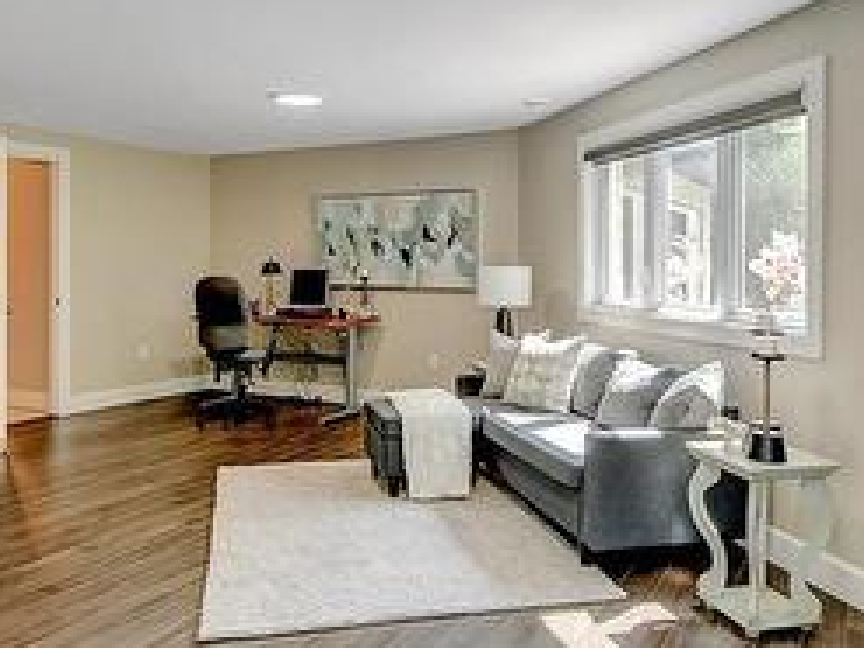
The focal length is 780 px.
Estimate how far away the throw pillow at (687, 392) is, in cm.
328.3
